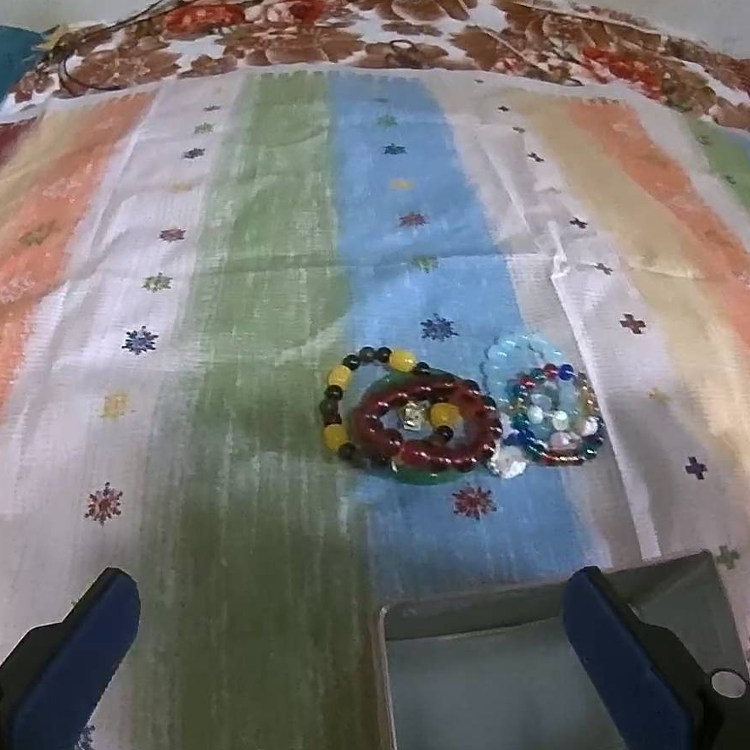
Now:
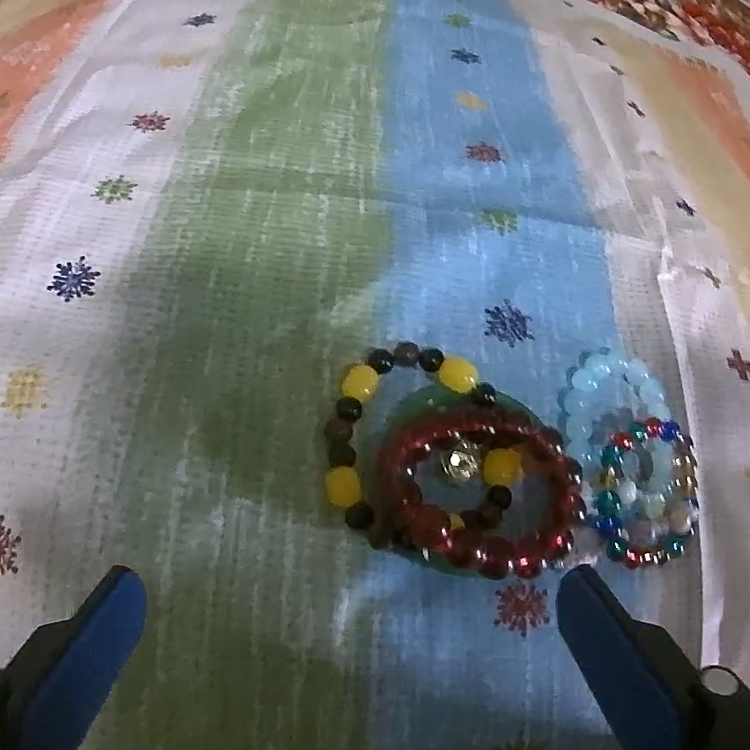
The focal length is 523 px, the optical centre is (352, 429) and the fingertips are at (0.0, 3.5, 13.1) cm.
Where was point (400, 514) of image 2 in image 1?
[373, 446]
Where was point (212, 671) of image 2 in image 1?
[258, 555]
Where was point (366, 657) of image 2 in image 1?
[364, 539]
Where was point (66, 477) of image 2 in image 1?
[153, 447]
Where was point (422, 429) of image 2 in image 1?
[383, 395]
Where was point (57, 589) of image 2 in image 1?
[150, 516]
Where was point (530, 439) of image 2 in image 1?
[456, 390]
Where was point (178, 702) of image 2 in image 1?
[235, 577]
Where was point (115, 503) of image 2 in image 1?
[187, 459]
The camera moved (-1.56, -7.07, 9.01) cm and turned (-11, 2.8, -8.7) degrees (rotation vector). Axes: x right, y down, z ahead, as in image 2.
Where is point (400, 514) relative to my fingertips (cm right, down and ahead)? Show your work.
Match in image 1: (373, 446)
Lens distortion: small
Corrected for the turn = (373, 446) rotated by (11, -2.8, 8.7) degrees = (352, 346)
Shift in y = 346 - 514 = -168 px
Pixels from centre = 346 - 429 = -83 px
Depth = (focal length × move down - pixels from centre × move ahead) / shift = (523 × (-7.07) - (-83) × 9.01) / (-168) = (-3697.61 - (-747.83)) / (-168) = -2949.78 / (-168) = 17.6 cm
Right of the camera = (x - centre x) × depth / focal length = (400 - 352) × 17.6 / 523 = 1.6 cm
Down from the camera = (y - centre y) × depth / focal length = (514 - 429) × 17.6 / 523 = 2.9 cm
From the fingertips = (right, down, depth) - fingertips = (1.6, 2.9, 17.6) - (0.0, 3.5, 13.1) = (1.6, -0.6, 4.5) cm
Between the fingers? no
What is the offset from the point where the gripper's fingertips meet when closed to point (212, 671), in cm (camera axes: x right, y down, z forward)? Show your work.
Match in image 1: (258, 555)
Lens distortion: too large to triangulate
Depth by eye ≈ 14.8 cm
Right of the camera ≈ -4.4 cm
Down from the camera ≈ 7.6 cm
From the fingertips = (right, down, depth) - fingertips = (-4.4, 7.6, 14.8) - (0.0, 3.5, 13.1) = (-4.4, 4.1, 1.7) cm
Between the fingers? no
